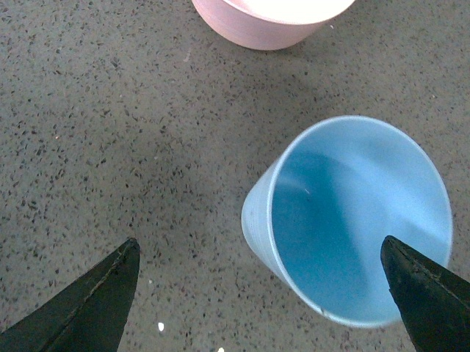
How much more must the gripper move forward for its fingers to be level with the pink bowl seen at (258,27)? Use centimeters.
10.2 centimeters more.

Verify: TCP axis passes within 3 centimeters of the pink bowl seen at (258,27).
no

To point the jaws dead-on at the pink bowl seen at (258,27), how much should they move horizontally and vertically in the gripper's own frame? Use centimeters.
The gripper should go 0.5 centimeters right and 6.2 centimeters up.

